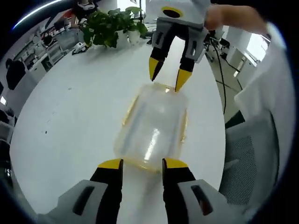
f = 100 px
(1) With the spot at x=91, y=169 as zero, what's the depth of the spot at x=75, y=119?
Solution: 2.7 inches
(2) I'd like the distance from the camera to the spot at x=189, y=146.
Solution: 8.6 inches
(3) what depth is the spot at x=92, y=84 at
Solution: 12.9 inches
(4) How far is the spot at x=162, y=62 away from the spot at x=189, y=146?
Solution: 7.9 inches
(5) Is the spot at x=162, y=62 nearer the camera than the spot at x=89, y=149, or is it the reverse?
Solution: the spot at x=162, y=62
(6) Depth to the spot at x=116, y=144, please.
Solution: 8.7 inches
